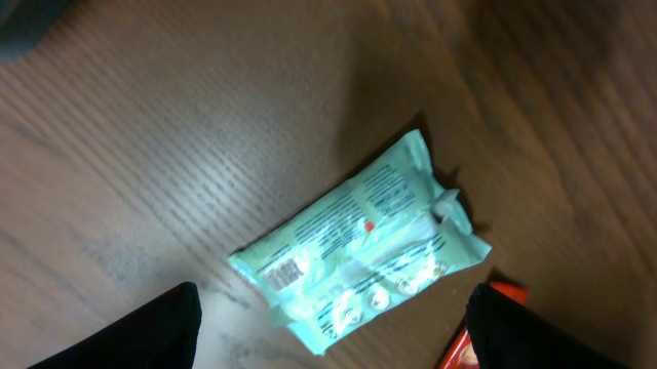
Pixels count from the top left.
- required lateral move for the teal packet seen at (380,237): Right
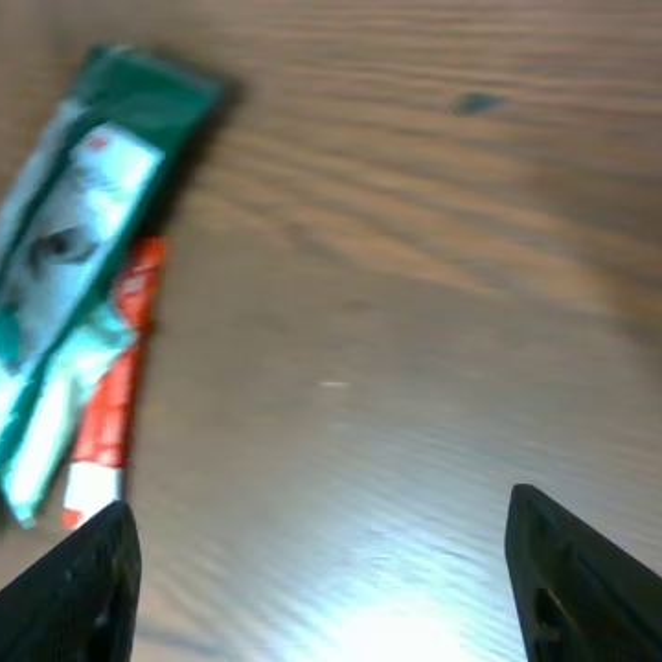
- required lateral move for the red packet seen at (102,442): Left
